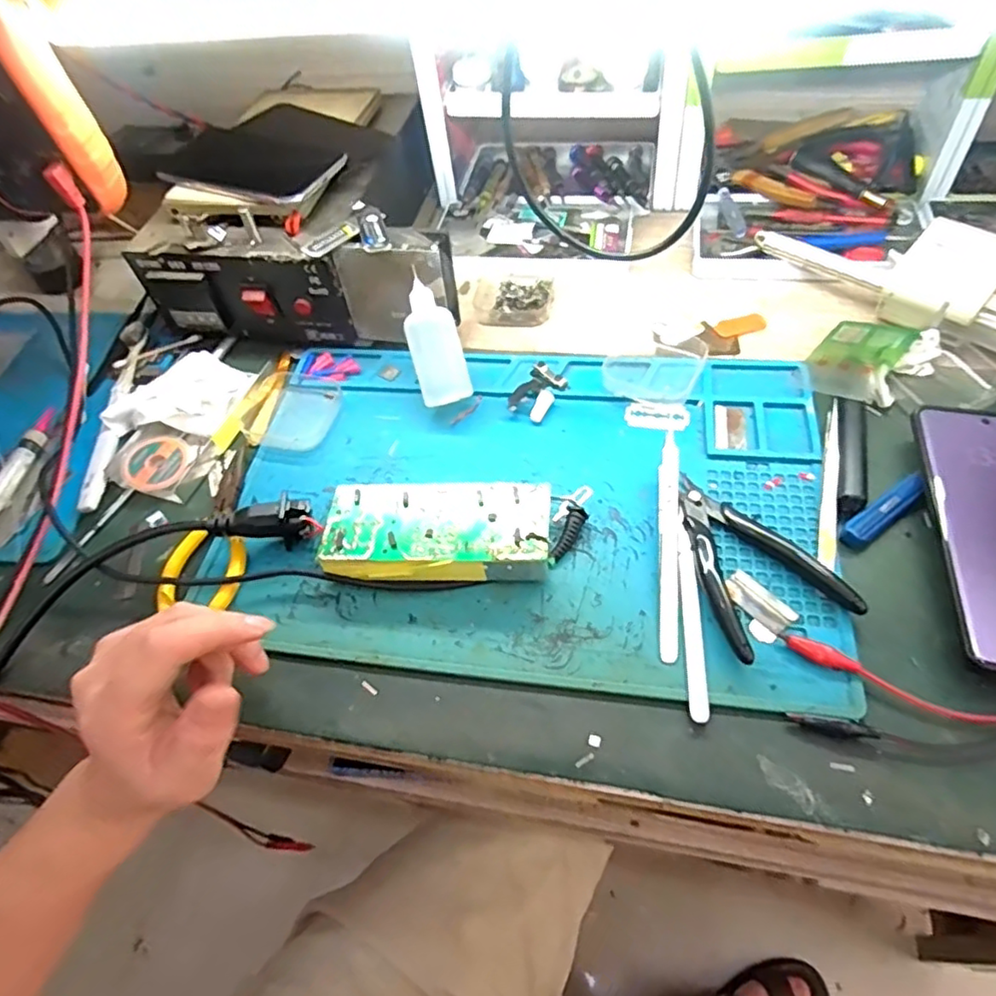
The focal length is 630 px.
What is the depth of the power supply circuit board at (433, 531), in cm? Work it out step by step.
Edge pixels: (322, 531), (550, 531)
True size across the line of sight ≈ 13.6 cm
Size in pixels = 550 − 322 = 228 px
Distance from the camera = focal length × true size / size in pixels = 630 × 13.6 / 228 = 37.6 cm
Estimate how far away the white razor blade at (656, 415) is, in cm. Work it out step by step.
Edge pixels: (624, 415), (690, 418)
True size across the line of sight ≈ 4.6 cm
Size in pixels = √((690 − 624)² + (418 − 415)²) = 66 px
Distance from the camera = focal length × true size / size in pixels = 630 × 4.6 / 66 = 43.9 cm
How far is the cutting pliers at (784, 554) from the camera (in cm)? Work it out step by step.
Edge pixels: (678, 483), (867, 607)
True size across the line of sight ≈ 12.9 cm
Size in pixels = √((867 − 678)² + (607 − 483)²) = 226 px
Distance from the camera = focal length × true size / size in pixels = 630 × 12.9 / 226 = 36.0 cm
